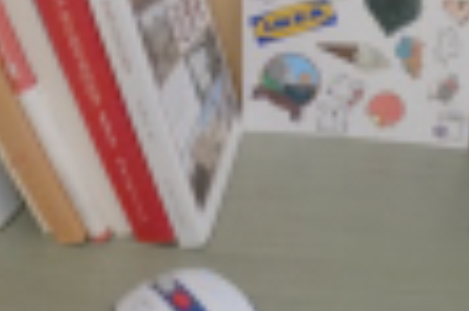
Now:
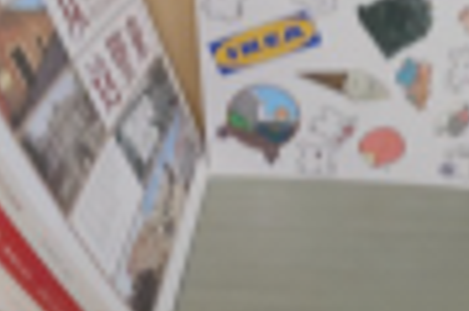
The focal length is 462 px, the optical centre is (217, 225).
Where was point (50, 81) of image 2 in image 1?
[152, 0]
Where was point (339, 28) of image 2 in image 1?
[351, 11]
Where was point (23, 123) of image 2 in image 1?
[139, 14]
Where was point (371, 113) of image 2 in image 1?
[376, 79]
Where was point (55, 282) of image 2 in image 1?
[138, 146]
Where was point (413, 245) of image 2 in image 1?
[414, 180]
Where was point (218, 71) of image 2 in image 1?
[256, 41]
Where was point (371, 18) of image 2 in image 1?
[375, 4]
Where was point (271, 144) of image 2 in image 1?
[295, 105]
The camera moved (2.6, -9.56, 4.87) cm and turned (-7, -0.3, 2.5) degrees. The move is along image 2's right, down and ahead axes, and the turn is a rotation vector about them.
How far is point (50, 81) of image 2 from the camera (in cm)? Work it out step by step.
In image 1: (152, 0)
Lens distortion: too large to triangulate
Depth by eye ≈ 17.3 cm
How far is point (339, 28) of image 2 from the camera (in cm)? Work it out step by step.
In image 1: (351, 11)
Lens distortion: too large to triangulate
Depth by eye ≈ 26.3 cm
